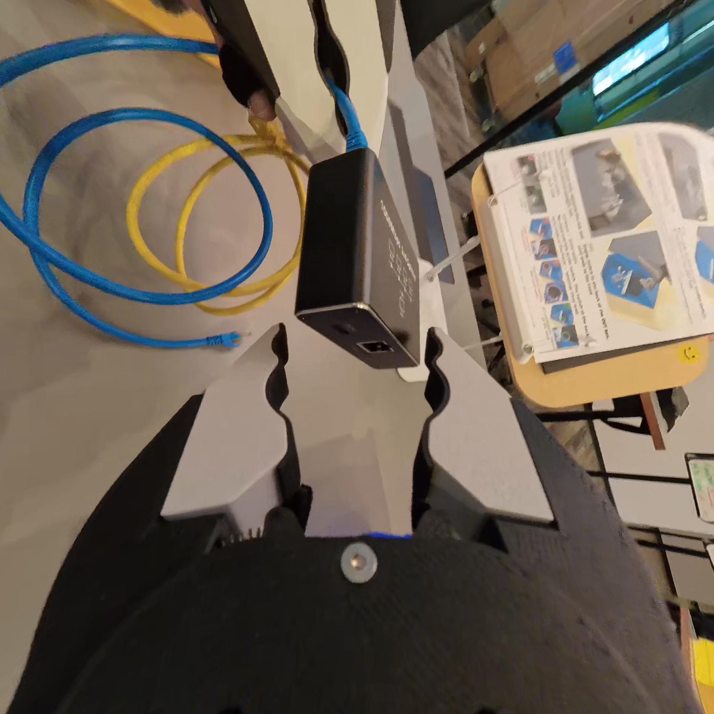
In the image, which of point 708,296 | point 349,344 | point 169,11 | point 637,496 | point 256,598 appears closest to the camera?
point 256,598

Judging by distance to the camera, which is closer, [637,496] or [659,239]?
[659,239]

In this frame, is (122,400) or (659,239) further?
(659,239)

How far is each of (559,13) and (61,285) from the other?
430.1cm

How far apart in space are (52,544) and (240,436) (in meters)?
0.227

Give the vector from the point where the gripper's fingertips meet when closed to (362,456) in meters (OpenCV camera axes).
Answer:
(0.007, 0.142, 0.231)

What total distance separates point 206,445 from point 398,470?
38.5cm

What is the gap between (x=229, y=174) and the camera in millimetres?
335

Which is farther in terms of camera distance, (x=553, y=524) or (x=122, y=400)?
(x=122, y=400)

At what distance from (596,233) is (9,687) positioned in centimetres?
64.9

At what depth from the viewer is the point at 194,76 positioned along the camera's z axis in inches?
12.99

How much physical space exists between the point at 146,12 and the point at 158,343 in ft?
1.111

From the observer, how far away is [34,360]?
0.675 ft

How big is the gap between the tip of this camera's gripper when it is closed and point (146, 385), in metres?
0.200

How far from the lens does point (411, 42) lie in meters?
0.958

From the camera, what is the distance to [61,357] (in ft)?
0.703

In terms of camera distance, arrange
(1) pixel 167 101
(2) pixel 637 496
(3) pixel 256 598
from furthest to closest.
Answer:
(2) pixel 637 496
(1) pixel 167 101
(3) pixel 256 598

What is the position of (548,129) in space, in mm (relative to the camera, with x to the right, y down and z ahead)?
(2802, -3324, 4379)

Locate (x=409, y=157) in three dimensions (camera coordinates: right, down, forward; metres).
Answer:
(0.109, -0.415, 0.625)

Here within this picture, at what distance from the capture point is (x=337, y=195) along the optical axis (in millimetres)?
108

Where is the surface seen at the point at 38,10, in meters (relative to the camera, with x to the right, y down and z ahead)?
(-0.262, -0.284, 0.246)

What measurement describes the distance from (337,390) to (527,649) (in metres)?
0.339

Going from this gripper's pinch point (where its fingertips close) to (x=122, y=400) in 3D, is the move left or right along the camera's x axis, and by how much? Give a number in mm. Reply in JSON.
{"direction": "left", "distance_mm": 183}

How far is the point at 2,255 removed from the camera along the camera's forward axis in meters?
0.205

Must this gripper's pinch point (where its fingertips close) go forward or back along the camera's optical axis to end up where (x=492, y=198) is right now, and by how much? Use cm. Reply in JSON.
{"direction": "forward", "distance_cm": 22.4}

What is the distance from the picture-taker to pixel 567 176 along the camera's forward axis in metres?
0.391

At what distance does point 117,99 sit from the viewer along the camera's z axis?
273 millimetres
